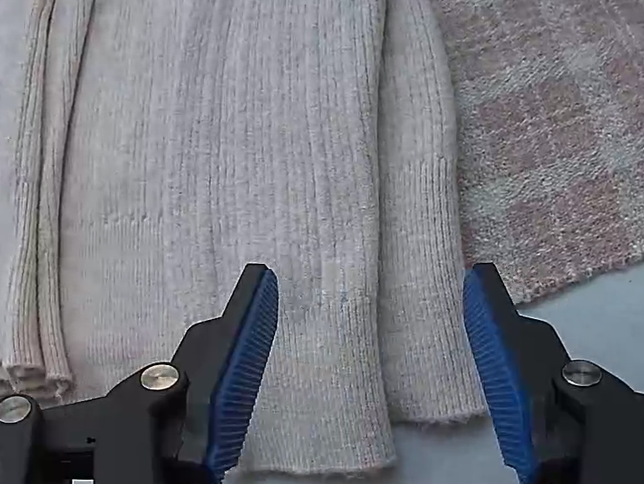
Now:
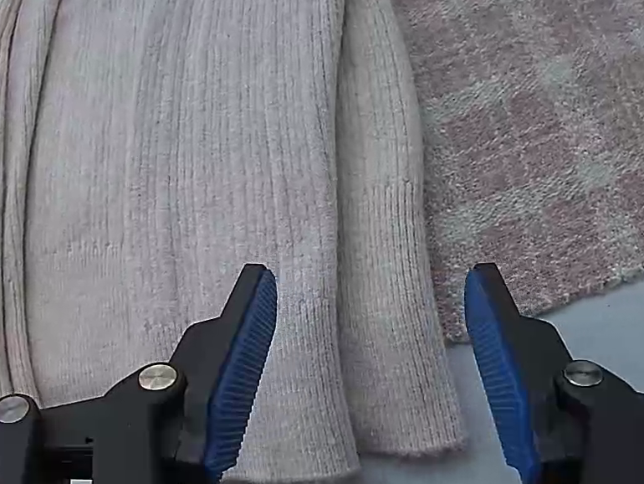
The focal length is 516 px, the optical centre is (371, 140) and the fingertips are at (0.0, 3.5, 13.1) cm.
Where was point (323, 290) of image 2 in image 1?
[364, 289]
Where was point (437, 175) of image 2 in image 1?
[469, 153]
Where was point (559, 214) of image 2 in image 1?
[583, 193]
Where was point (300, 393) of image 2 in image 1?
[341, 388]
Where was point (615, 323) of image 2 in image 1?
[635, 299]
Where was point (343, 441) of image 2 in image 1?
[380, 432]
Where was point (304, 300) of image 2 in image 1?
[345, 297]
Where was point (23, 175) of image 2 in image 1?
[60, 149]
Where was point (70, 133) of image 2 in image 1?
[109, 109]
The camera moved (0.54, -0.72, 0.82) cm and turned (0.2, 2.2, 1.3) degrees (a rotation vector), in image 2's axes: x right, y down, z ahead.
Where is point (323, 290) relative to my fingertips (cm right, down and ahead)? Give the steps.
In image 1: (364, 289)
Lens distortion: too large to triangulate
Depth by eye ≈ 14.6 cm
Right of the camera ≈ -1.4 cm
Down from the camera ≈ 4.4 cm
Offset = (right, down, depth) - fingertips = (-1.4, 4.4, 14.6) - (0.0, 3.5, 13.1) = (-1.4, 0.9, 1.5) cm
Between the fingers? maybe
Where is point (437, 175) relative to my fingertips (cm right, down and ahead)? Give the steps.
In image 1: (469, 153)
Lens distortion: small
Without the rotation = (469, 153) rotated by (-0.2, -2.2, -1.3) degrees = (449, 153)
Disparity in y = 153 - 175 = -22 px
Pixels from centre = 153 - 140 = 13 px
Depth = (focal length · move down - pixels from centre · move ahead) / disparity = (516 · (-0.72) - 13 · 0.82) / (-22) = (-371.52 - 10.66) / (-22) = -382.18 / (-22) = 17.4 cm
Right of the camera = (x - centre x) · depth / focal length = (437 - 371) · 17.4 / 516 = 2.2 cm
Down from the camera = (y - centre y) · depth / focal length = (175 - 140) · 17.4 / 516 = 1.2 cm
Offset = (right, down, depth) - fingertips = (2.2, 1.2, 17.4) - (0.0, 3.5, 13.1) = (2.2, -2.3, 4.3) cm
Between the fingers? no
